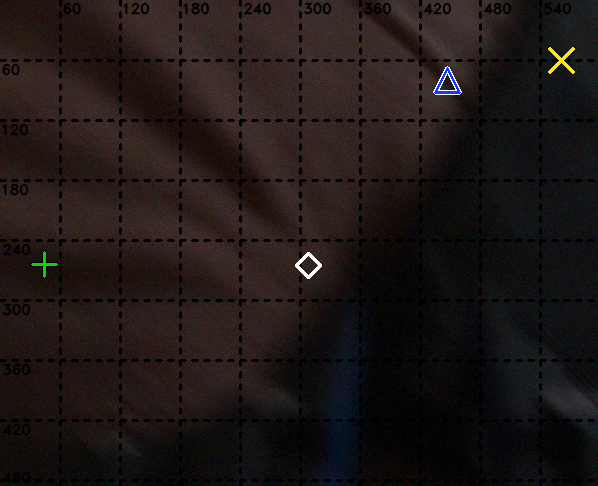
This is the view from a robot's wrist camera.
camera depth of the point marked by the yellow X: 180 mm.
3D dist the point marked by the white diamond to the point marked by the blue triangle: 79 mm.
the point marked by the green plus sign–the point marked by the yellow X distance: 188 mm.
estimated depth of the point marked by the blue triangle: 153 mm.
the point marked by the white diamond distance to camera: 113 mm.
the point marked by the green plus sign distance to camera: 83 mm.
